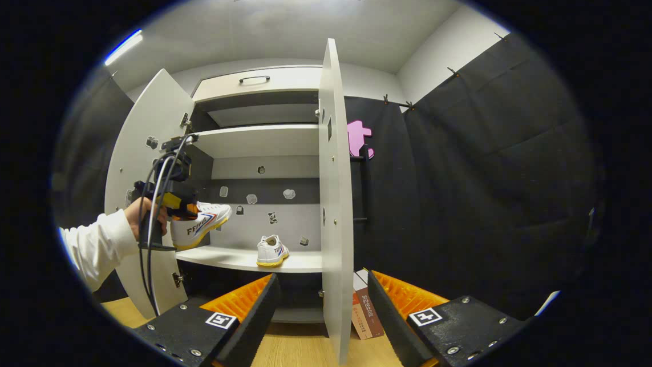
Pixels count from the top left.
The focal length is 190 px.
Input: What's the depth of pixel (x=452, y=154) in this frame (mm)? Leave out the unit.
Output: 771
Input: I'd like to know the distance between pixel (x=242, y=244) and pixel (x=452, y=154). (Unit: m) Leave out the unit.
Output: 1.13
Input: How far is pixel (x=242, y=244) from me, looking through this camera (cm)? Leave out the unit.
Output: 72
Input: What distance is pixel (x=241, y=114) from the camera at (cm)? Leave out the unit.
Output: 66
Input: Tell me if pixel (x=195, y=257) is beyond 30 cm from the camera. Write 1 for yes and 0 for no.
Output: 1
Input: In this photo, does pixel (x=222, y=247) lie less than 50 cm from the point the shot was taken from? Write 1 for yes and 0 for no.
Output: 0
